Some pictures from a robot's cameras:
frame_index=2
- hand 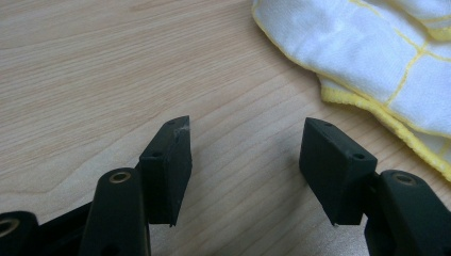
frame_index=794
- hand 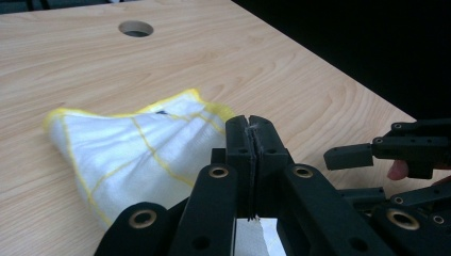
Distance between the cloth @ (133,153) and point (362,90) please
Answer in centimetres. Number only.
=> 36
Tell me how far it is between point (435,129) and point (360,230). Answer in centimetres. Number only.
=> 20
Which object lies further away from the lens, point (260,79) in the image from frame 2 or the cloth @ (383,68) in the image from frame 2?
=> point (260,79) in the image from frame 2
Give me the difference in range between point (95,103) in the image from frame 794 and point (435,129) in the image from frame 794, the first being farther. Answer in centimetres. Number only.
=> 5
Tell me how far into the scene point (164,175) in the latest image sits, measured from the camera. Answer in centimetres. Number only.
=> 19
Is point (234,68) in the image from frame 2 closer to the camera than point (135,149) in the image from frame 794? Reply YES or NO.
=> YES
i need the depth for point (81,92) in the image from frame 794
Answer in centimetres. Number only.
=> 24
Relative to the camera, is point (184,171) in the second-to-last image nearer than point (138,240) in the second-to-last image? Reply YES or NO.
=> NO
